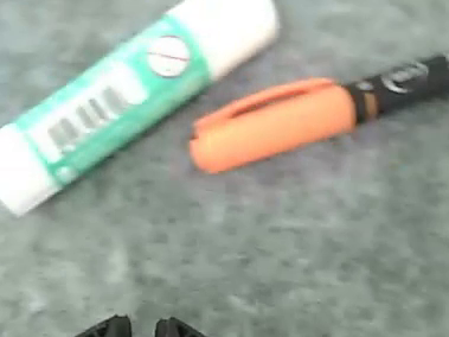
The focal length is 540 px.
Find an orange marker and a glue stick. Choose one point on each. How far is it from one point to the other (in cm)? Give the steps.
Orange marker: pixel (278, 121), depth ≈ 13.2 cm
Glue stick: pixel (126, 87), depth ≈ 12.6 cm
Gap in the image plane ≈ 3.8 cm
Depth gap = 13.2 − 12.6 = 0.6 cm
Total distance = √(gap in the image plane² + depth gap²) = √(3.8² + 0.6²) = 3.8 cm
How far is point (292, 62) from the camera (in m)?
0.145
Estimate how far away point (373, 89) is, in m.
0.134
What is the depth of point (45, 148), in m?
0.126
